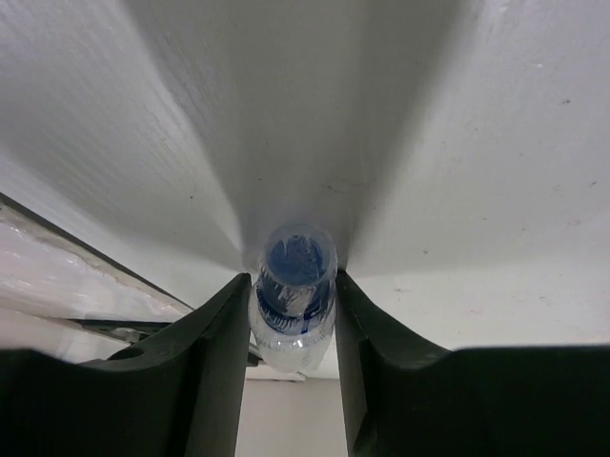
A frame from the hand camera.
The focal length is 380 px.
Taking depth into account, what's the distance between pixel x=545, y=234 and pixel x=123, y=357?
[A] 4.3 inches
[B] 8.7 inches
[A] 4.3 inches
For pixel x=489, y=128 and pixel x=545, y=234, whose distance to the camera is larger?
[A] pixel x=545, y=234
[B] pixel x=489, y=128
[A] pixel x=545, y=234
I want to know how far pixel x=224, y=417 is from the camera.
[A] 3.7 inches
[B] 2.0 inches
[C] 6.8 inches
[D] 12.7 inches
[A] 3.7 inches
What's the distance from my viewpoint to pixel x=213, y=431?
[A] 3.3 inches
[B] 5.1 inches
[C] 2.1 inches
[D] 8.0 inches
[A] 3.3 inches
